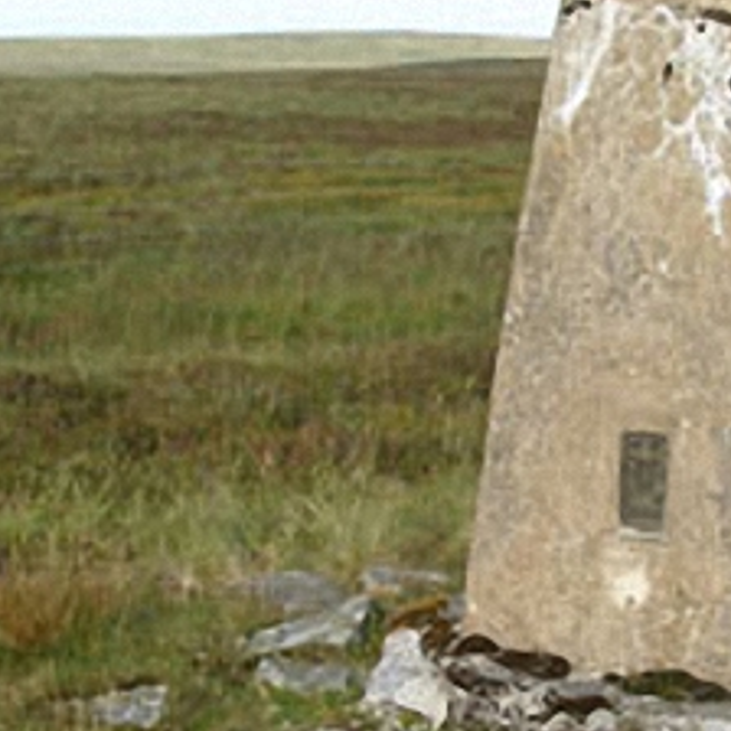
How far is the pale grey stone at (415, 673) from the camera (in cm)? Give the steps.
Opposite edges: (413, 628), (413, 719)
True size ≈ 25.4 cm
Size in pixels = 719 - 628 = 91 px
Focal length ≈ 1760 px
Depth = focal length × true size / size in pixels = 1760 × 25.4 / 91 = 491.3 cm
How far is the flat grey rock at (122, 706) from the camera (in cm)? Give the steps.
Opposite edges: (85, 706), (167, 706)
True size ≈ 23.1 cm
Size in pixels = 167 - 85 = 82 px
Depth = focal length × true size / size in pixels = 1760 × 23.1 / 82 = 495.8 cm
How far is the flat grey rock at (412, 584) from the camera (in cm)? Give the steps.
Opposite edges: (359, 581), (453, 582)
True size ≈ 32.8 cm
Size in pixels = √((453 - 359)² + (582 - 581)²) = 94 px
Depth = focal length × true size / size in pixels = 1760 × 32.8 / 94 = 614.1 cm
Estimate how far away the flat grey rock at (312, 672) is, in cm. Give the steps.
Opposite edges: (252, 671), (358, 683)
True size ≈ 31.2 cm
Size in pixels = √((358 - 252)² + (683 - 671)²) = 107 px
Depth = focal length × true size / size in pixels = 1760 × 31.2 / 107 = 513.2 cm
